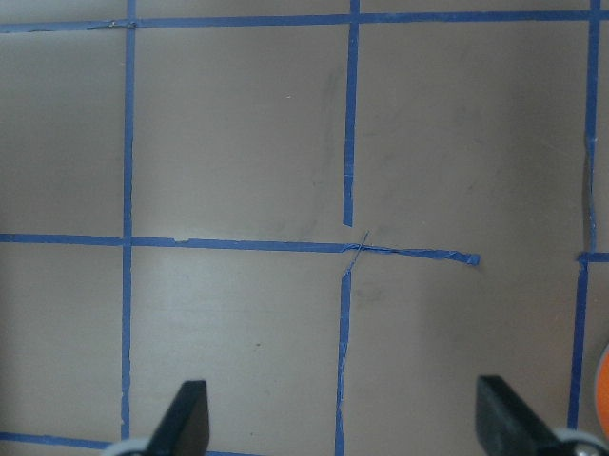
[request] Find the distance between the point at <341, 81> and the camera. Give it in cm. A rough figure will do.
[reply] Maybe 46 centimetres.
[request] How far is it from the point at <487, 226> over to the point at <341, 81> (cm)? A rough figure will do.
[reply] It comes to 21 centimetres.
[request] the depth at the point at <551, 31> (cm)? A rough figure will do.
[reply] 43 centimetres.
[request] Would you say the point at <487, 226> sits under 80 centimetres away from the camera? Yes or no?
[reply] yes
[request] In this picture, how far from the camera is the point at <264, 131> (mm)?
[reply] The point at <264, 131> sits about 470 millimetres away.
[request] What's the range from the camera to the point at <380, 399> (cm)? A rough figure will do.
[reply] Depth: 47 centimetres.
